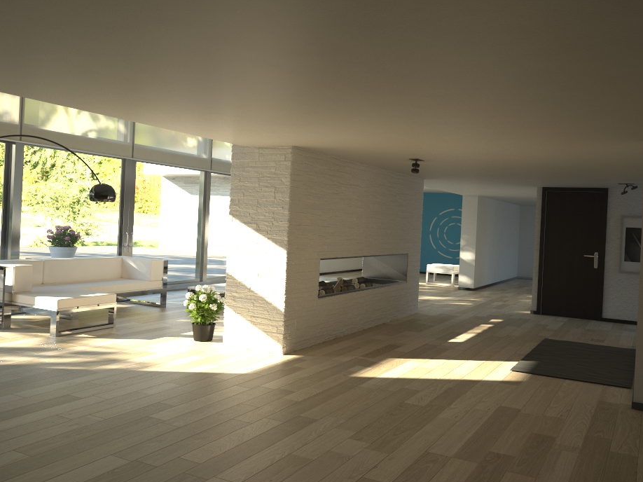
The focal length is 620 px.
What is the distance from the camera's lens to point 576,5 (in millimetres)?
1882

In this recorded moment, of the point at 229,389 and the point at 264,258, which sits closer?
the point at 229,389

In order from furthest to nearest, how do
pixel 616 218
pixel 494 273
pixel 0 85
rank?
pixel 494 273
pixel 616 218
pixel 0 85

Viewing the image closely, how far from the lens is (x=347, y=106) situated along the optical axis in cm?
371

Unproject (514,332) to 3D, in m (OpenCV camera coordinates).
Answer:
(2.40, 1.14, 7.74)

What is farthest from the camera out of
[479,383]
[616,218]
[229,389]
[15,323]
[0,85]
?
[616,218]

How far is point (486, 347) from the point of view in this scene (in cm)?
664

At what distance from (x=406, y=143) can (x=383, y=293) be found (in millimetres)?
3085

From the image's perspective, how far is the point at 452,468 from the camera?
3274 mm

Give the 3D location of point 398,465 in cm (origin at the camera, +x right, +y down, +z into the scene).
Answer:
(41, 117, 328)

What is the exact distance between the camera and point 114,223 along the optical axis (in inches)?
364

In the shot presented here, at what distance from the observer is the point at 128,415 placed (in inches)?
153

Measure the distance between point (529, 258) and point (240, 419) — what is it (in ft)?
46.0

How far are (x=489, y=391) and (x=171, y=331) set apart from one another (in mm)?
3483

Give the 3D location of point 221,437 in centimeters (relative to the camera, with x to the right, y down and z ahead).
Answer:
(-57, 112, 358)

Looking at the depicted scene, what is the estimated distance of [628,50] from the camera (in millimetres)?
2312

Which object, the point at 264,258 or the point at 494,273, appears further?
the point at 494,273

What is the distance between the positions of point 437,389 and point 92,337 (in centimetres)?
349

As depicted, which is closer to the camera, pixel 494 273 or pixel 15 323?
pixel 15 323

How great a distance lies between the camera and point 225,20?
2194 mm

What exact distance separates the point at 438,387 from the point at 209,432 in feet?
6.64

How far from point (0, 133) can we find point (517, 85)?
21.8 ft

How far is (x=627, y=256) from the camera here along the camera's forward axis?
892cm
